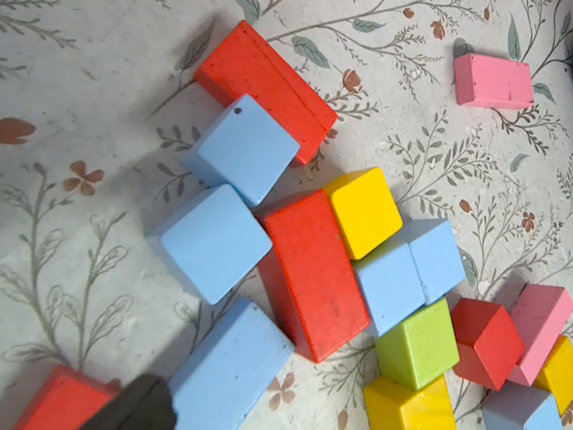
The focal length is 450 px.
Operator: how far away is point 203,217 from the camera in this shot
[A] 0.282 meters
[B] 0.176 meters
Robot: [B]
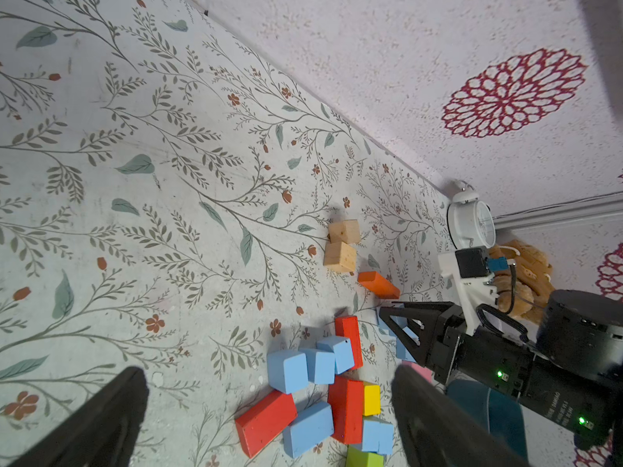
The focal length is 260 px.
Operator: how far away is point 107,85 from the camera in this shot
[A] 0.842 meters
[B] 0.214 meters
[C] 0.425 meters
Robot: [B]
